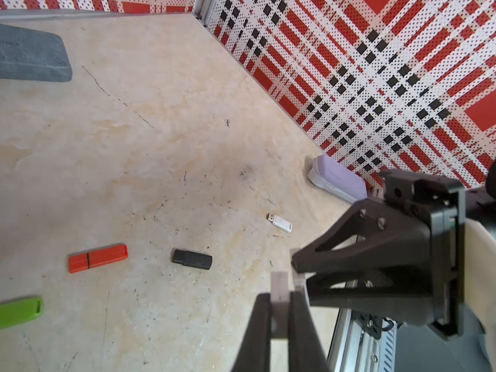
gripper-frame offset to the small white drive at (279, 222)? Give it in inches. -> It's 0.1 inches to the right, 7.8 inches down and 12.0 inches forward in the gripper's frame.
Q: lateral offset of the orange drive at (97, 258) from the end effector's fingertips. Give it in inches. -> I'd say 8.4 inches to the left.
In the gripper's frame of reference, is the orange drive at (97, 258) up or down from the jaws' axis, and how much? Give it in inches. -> In the gripper's own frame, the vertical correction needed to align with the orange drive at (97, 258) is 4.7 inches down.
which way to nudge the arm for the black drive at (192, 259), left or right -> Confirmed: left.
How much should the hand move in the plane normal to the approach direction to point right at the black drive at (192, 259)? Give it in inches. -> The sideways and vertical offset from the gripper's axis to the black drive at (192, 259) is 4.8 inches to the left and 6.4 inches down.
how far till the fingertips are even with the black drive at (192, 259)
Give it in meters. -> Looks like 0.182 meters.
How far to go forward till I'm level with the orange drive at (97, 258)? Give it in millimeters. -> 140 millimeters forward.
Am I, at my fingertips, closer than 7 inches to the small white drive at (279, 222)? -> nope
